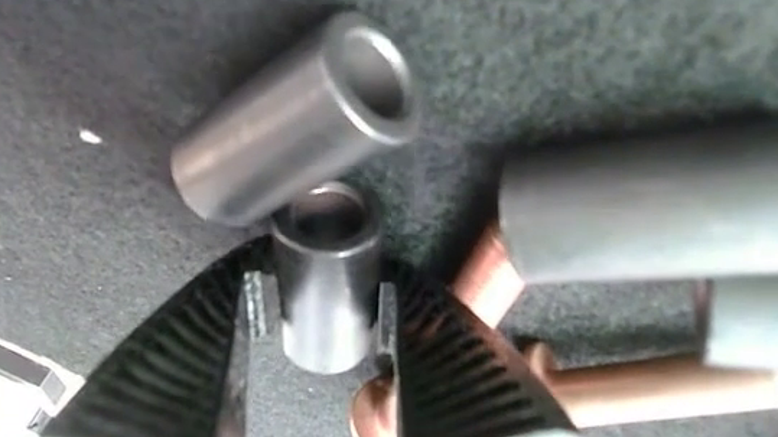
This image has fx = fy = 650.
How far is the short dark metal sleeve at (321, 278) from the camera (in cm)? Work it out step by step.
Real span ≈ 1.8 cm
Edges: (277, 278), (380, 278)
Span in the image = 380 - 277 = 103 px
Distance = focal length × real span / span in the image = 650 × 1.8 / 103 = 11.4 cm
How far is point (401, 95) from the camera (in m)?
0.096
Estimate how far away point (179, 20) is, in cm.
10.6
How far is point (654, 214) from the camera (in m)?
0.088
